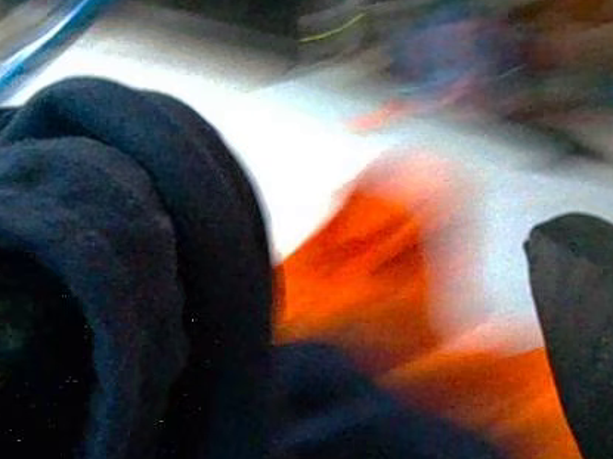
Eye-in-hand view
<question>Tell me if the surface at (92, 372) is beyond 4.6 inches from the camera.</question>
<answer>no</answer>
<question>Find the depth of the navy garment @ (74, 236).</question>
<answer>2.5 inches</answer>
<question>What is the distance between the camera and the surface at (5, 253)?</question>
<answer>2.6 inches</answer>
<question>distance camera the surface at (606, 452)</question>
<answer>3.1 inches</answer>
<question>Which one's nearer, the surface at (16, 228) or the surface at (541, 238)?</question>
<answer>the surface at (16, 228)</answer>
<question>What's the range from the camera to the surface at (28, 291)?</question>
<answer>2.4 inches</answer>
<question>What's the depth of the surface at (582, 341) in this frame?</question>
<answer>3.4 inches</answer>
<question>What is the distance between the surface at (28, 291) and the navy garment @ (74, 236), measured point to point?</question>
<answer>0.3 inches</answer>
